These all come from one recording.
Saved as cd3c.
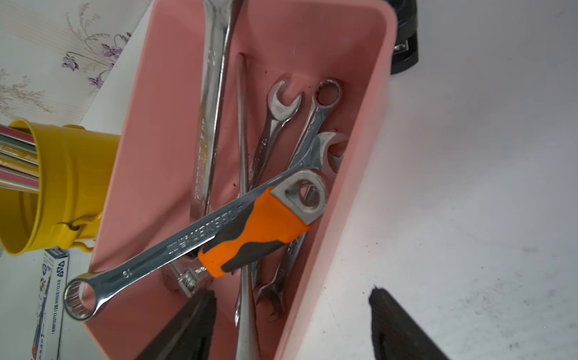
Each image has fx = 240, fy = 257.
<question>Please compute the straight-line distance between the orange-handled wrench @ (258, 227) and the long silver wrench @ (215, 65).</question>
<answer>93 mm</answer>
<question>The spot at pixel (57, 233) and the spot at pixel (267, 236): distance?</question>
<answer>158 mm</answer>
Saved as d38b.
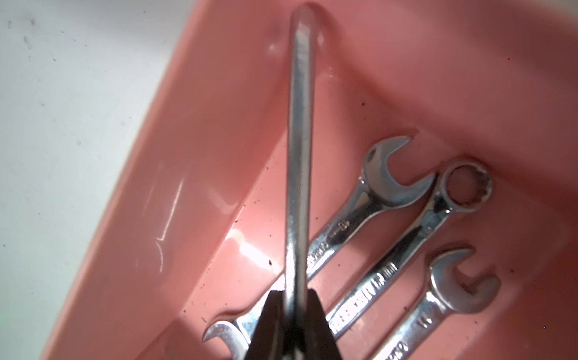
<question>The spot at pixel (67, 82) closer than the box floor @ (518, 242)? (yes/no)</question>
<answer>no</answer>
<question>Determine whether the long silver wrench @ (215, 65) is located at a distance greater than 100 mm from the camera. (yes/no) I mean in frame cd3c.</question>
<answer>yes</answer>
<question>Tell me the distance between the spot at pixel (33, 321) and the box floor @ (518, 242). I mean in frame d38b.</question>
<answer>357 mm</answer>
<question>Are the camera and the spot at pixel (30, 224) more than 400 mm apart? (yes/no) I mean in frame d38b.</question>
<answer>no</answer>
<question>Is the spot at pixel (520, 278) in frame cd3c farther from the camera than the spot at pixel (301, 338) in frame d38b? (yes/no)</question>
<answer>yes</answer>
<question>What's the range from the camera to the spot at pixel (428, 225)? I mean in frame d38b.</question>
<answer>123 mm</answer>
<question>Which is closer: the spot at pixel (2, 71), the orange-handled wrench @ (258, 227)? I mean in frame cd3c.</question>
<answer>the orange-handled wrench @ (258, 227)</answer>
